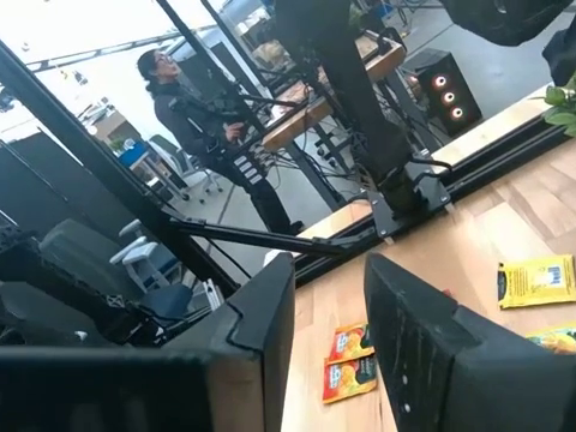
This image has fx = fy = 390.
* **EE vertical move in image to aim at the yellow sachet at [537, 281]:** down
* **sideways alignment to the yellow sachet at [537, 281]:** 250 mm right
* **forward reach from the fingertips to the yellow sachet at [537, 281]:** 269 mm
